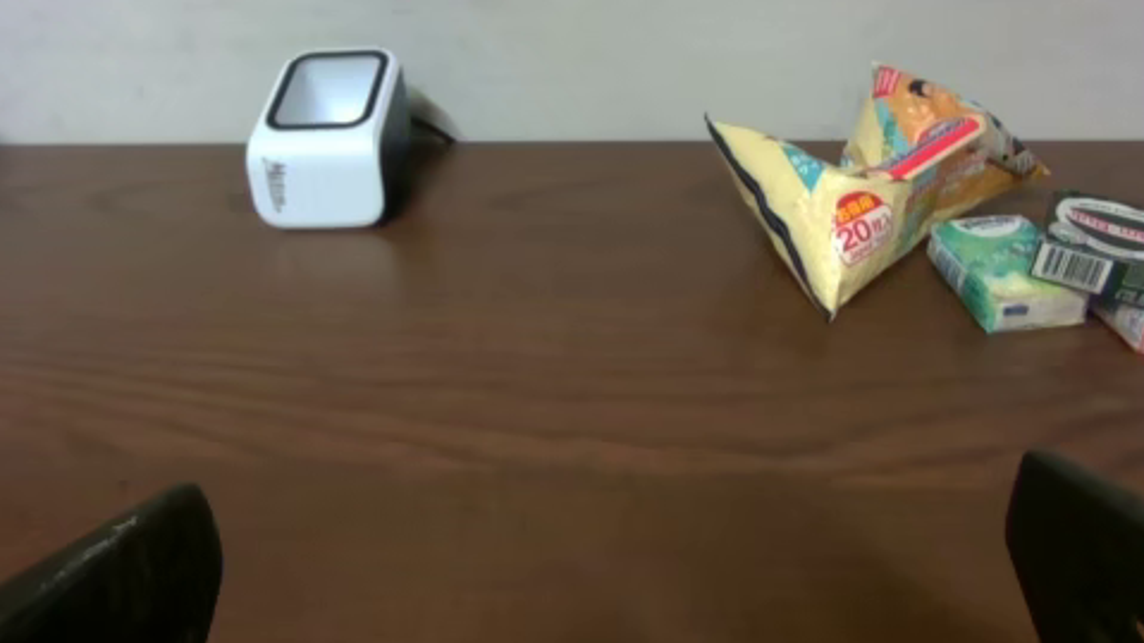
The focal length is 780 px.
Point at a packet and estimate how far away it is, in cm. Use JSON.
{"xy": [980, 249], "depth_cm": 41.0}
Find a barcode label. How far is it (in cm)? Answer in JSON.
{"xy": [1071, 268], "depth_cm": 37.4}
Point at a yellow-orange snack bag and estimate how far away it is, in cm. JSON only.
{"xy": [932, 156], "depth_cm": 43.2}
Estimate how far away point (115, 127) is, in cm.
65.1
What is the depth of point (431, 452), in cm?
34.0
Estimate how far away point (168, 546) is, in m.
0.084
